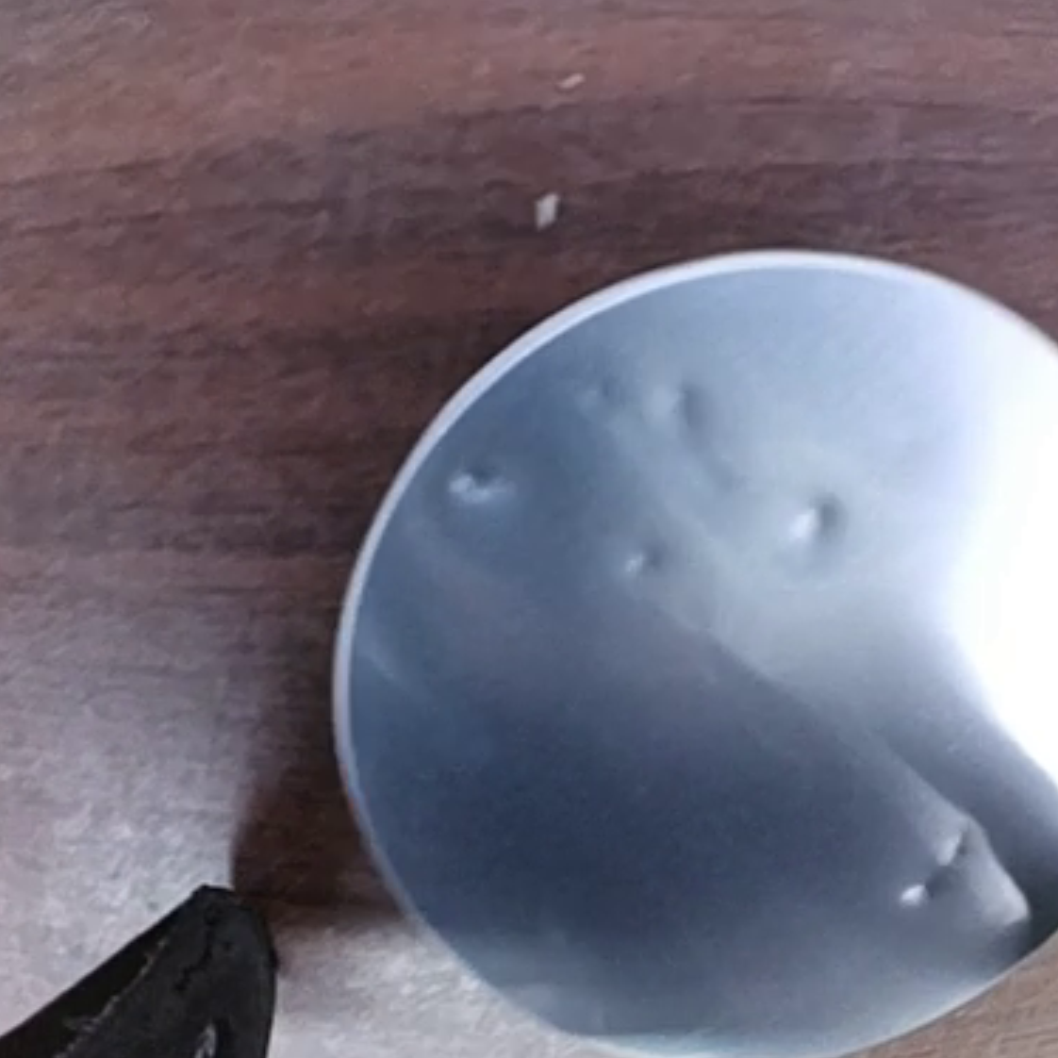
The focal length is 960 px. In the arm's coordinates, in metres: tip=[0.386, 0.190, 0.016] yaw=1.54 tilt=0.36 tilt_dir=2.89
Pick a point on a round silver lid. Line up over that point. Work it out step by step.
Round silver lid: pixel (759, 660)
Spot straight below the gripper: (671, 954)
Error right in the image ≈ 0.008 m
Error up in the image ≈ 0.034 m
Image right, in the arm's axes = (cos(yaw), sin(yaw)) = (cos(1.54), sin(1.54)) = (0.031, 1.000)
Image up, in the arm's axes = (-sin(yaw), cos(yaw)) = (-1.000, 0.031)
Move = error right × image right + error up × image up = 0.008 × (0.031, 1.000) + 0.034 × (-1.000, 0.031) = (-0.034, 0.009) m
New position = tip + move = (0.386, 0.190) + (-0.034, 0.009) = (0.352, 0.199) m
Distance to move = √((-0.034)² + 0.009²) = 0.035 m
Lined up already (within 0.02 m)? 0.035 ≥ 0.02, so no
